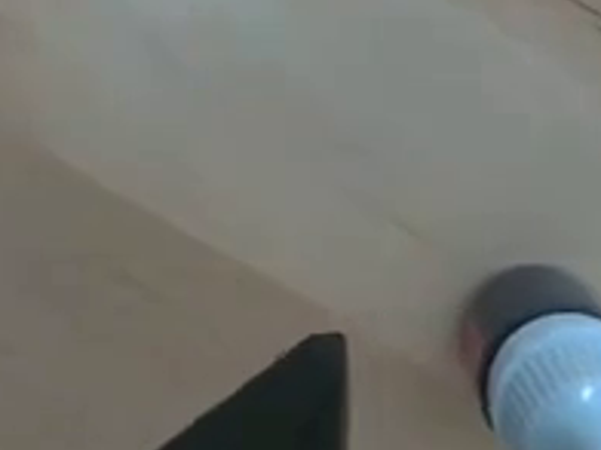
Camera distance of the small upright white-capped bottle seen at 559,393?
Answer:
10.3 centimetres
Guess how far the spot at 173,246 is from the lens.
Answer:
13.5 centimetres
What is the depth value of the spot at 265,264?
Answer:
13.5 centimetres
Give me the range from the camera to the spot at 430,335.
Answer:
13.5 centimetres
